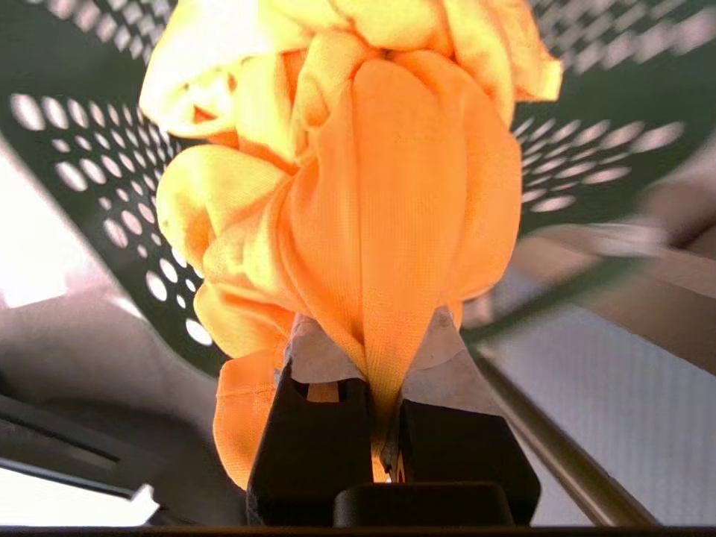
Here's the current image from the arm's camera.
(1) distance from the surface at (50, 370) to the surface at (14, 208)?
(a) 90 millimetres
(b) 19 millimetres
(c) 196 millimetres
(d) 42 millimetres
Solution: c
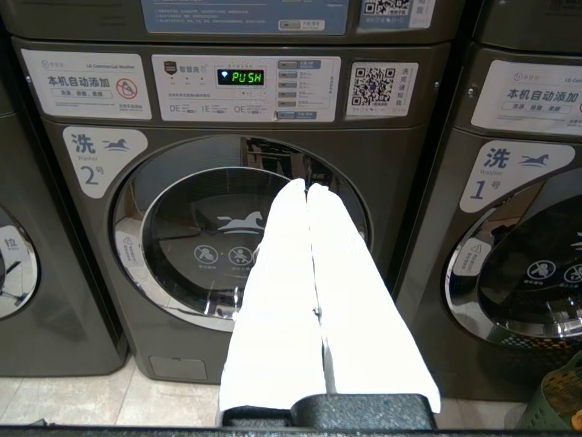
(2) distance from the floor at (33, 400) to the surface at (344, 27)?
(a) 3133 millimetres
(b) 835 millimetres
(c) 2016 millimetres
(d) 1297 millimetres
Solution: d
